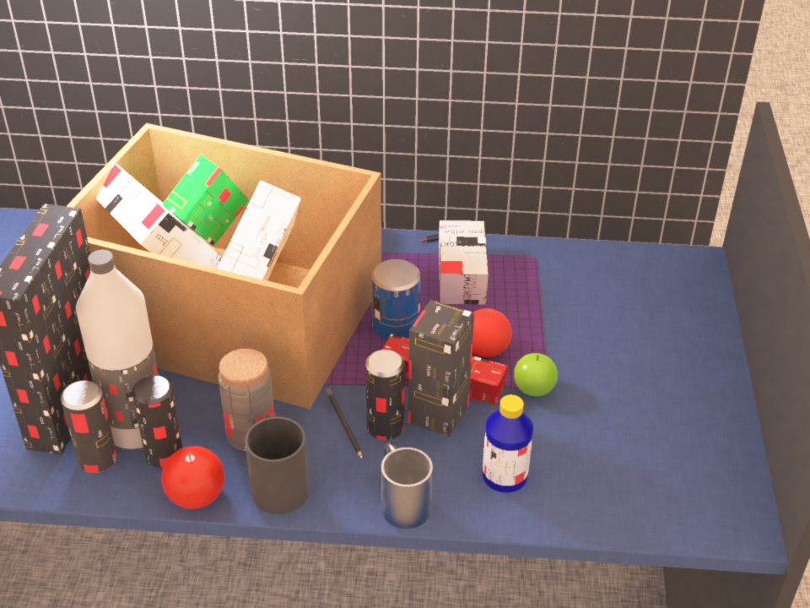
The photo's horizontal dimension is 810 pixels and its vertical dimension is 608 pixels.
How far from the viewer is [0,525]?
2.475 meters

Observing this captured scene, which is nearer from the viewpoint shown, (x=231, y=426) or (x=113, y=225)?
(x=231, y=426)

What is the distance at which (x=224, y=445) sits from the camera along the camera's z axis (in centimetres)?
165.1

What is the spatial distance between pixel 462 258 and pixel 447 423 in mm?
324

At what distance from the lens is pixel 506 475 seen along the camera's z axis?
5.139ft

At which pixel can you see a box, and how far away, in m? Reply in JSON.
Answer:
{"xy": [440, 366], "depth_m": 1.584}

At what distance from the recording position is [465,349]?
1605 millimetres

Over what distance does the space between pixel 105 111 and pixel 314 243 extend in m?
0.526

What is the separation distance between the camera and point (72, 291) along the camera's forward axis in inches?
62.90

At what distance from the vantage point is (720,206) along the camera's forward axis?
3.346 metres

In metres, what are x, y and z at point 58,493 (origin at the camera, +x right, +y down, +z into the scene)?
(-0.469, 0.257, 1.584)

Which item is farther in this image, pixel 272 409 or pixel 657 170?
pixel 657 170

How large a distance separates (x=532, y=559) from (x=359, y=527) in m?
0.962

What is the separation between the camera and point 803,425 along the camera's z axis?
1.473 metres

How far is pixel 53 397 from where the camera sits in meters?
1.583

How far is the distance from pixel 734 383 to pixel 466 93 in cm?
68.9

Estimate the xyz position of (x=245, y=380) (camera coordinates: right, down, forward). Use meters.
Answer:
(-0.212, 0.101, 1.550)

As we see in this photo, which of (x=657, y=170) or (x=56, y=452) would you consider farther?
(x=657, y=170)
